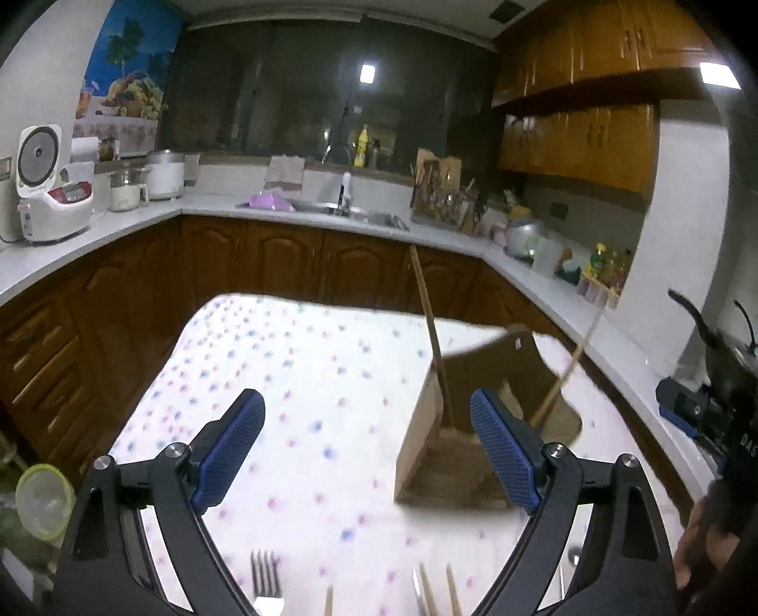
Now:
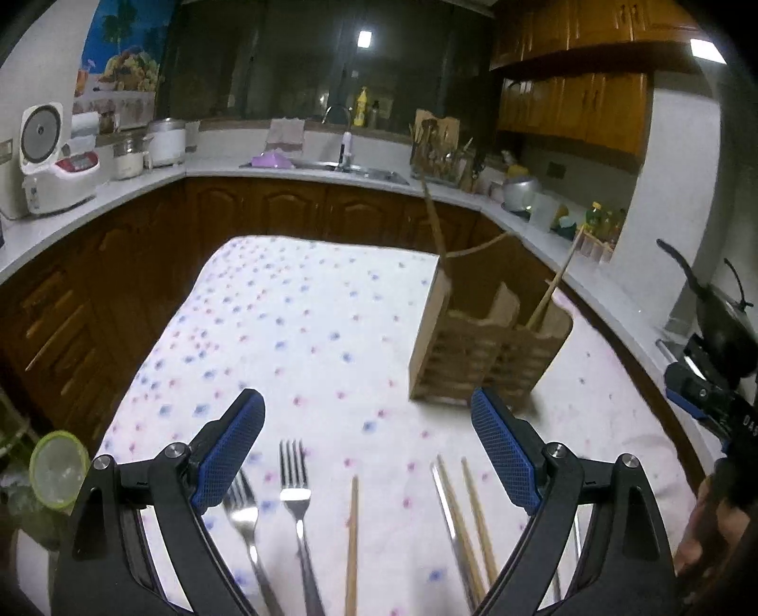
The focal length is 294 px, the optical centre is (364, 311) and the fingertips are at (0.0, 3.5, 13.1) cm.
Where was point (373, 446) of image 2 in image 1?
[351, 555]
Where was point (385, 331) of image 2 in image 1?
[373, 419]
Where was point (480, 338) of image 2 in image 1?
[476, 453]
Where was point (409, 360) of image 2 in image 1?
[396, 456]
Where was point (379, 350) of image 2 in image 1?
[365, 443]
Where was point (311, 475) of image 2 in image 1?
[283, 585]
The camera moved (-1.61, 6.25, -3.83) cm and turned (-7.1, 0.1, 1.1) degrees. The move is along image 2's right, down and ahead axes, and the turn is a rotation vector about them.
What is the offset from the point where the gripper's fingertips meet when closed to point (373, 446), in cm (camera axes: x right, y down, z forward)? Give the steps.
Match in image 1: (351, 555)
Lens distortion: too large to triangulate
Estimated depth ≈ 25.1 cm
Right of the camera ≈ 0.8 cm
Down from the camera ≈ 12.5 cm
Offset = (right, down, depth) - fingertips = (0.8, 12.5, 25.1) - (0.0, 3.5, 13.1) = (0.8, 9.0, 12.0) cm
Between the fingers? no
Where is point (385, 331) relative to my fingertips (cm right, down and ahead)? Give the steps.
Match in image 1: (373, 419)
Lens distortion: too large to triangulate
Estimated depth ≈ 39.9 cm
Right of the camera = (x - centre x) × depth / focal length = (385 - 364) × 39.9 / 294 = 2.9 cm
Down from the camera = (y - centre y) × depth / focal length = (331 - 311) × 39.9 / 294 = 2.7 cm
Offset = (right, down, depth) - fingertips = (2.9, 2.7, 39.9) - (0.0, 3.5, 13.1) = (2.9, -0.8, 26.8) cm
Between the fingers? no
